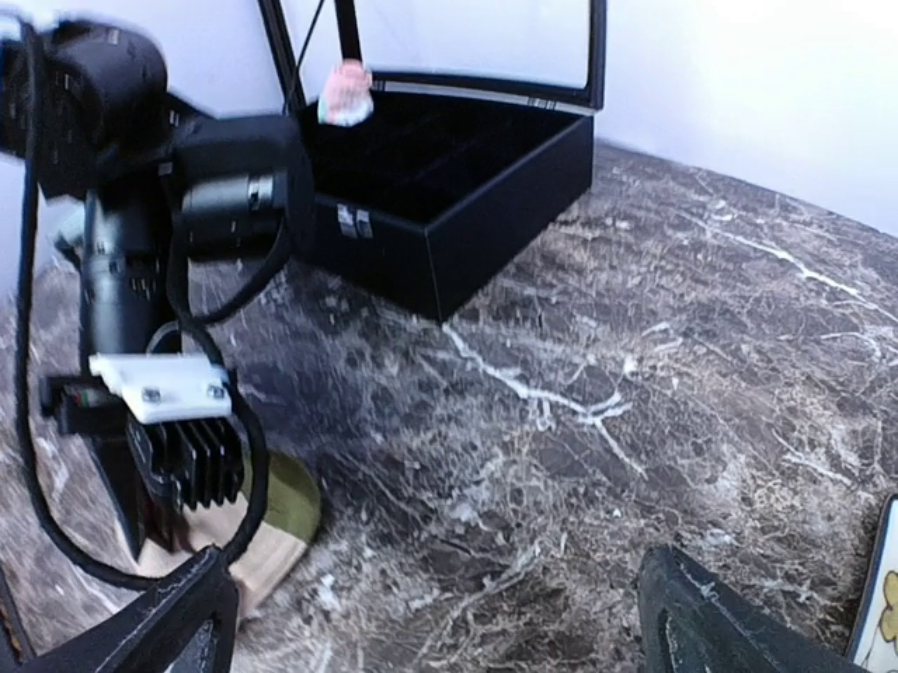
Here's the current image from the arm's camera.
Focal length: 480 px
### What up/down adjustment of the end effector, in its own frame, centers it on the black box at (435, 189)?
up: 3 cm

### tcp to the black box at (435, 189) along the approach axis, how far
33 cm

